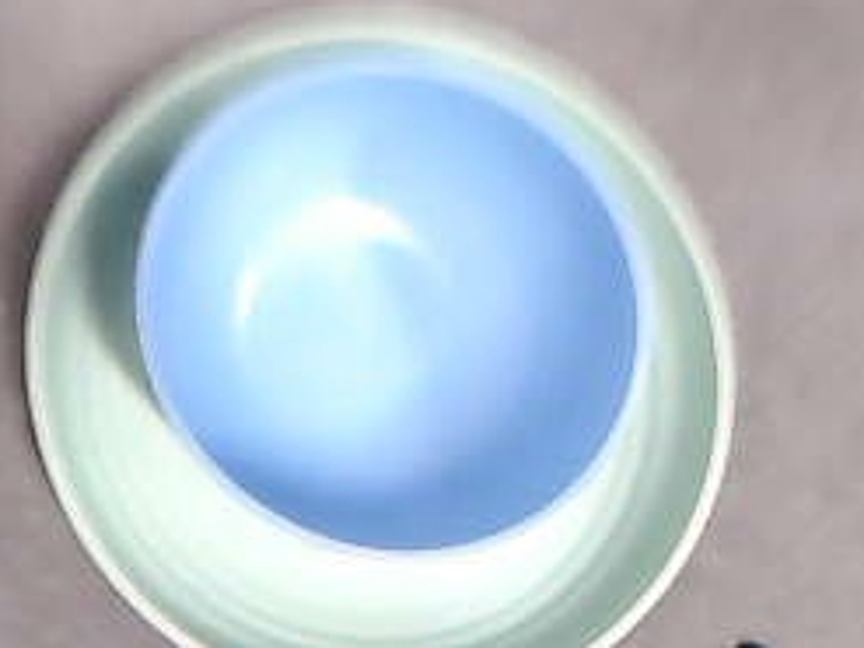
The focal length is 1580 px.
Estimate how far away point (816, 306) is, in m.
0.49
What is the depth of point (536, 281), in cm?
44.2
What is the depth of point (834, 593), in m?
0.47
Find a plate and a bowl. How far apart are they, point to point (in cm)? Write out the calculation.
Plate: at (652, 527), depth ≈ 46.1 cm
Bowl: at (386, 302), depth ≈ 46.4 cm
Offset in the image plane ≈ 10.1 cm
Depth offset = 46.4 - 46.1 = 0.3 cm
Straight-line distance = √(offset in the image plane² + depth offset²) = √(10.1² + 0.3²) = 10.1 cm
